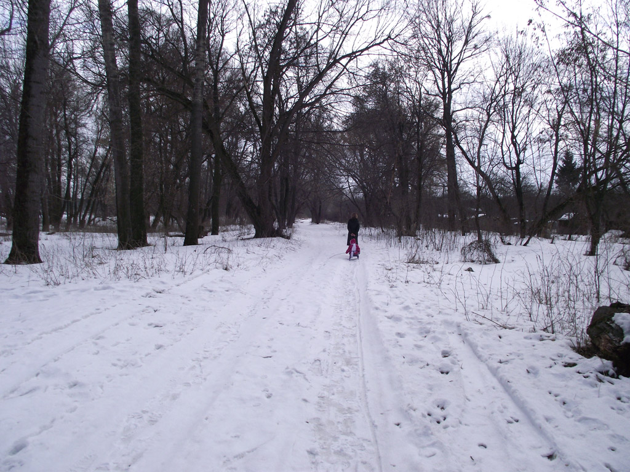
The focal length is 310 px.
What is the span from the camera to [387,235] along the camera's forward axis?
60.0 feet

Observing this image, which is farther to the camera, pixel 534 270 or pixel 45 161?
pixel 45 161

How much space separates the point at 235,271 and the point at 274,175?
9.04 meters

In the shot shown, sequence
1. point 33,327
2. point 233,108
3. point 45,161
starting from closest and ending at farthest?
point 33,327
point 233,108
point 45,161

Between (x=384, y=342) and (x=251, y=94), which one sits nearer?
(x=384, y=342)

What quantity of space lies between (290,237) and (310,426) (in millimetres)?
15219

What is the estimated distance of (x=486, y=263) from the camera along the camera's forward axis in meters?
9.64

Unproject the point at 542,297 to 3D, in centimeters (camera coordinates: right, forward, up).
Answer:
(411, 561, -110)

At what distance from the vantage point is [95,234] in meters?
19.2

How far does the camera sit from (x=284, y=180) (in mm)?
25250

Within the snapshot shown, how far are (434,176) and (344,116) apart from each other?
11.2 meters

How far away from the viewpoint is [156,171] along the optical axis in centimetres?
1631

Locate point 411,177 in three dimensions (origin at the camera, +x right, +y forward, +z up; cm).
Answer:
(638, 2045, 383)

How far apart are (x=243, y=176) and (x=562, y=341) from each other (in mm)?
15662

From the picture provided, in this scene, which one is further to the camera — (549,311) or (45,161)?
(45,161)

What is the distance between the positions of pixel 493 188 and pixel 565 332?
15.3 meters

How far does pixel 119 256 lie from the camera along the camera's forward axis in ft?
27.4

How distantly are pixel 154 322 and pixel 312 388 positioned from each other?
2.62 metres

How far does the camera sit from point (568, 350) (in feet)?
11.5

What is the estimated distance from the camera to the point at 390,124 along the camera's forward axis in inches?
729

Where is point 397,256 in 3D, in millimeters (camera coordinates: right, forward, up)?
(3150, 11922, -790)

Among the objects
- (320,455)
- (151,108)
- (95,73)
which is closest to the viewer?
(320,455)

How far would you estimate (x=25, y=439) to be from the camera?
2.27 metres
